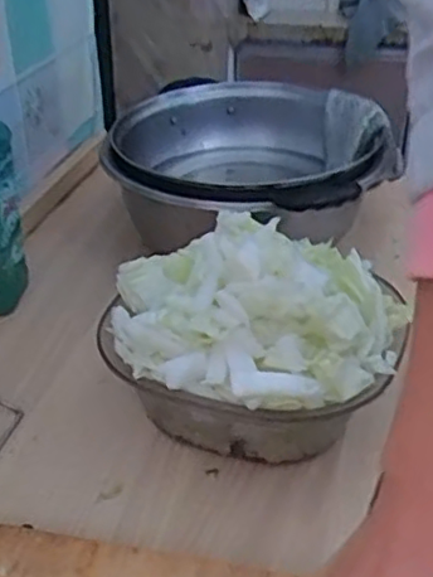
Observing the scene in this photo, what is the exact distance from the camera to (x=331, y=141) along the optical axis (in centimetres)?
82.7

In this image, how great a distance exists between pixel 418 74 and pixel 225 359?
0.809 feet

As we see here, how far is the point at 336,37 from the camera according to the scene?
1.65 meters

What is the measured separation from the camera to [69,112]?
933mm

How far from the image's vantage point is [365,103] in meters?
0.80

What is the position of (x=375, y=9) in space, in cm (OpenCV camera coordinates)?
(30.0, -52.4, 151.5)

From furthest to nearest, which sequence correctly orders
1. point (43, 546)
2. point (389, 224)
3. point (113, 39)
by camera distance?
point (113, 39)
point (389, 224)
point (43, 546)

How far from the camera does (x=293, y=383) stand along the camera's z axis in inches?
18.86

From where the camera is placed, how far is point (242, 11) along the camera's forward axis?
1.71m

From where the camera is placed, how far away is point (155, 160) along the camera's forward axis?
83.3 cm

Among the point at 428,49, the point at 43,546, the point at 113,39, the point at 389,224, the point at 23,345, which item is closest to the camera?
the point at 428,49

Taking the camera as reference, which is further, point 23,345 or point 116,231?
point 116,231

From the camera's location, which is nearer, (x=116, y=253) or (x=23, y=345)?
(x=23, y=345)

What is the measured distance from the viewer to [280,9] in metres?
1.64

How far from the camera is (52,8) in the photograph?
900 millimetres

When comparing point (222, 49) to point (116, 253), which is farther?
point (222, 49)

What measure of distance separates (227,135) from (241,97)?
0.05m

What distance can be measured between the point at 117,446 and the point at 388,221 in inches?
15.22

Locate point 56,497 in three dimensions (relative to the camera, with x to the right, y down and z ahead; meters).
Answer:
(-0.110, 0.143, 0.507)

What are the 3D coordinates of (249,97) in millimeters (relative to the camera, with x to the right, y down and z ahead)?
(37, -213, 883)

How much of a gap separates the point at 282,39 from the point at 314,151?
84.4 cm

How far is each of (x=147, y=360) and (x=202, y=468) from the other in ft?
0.30
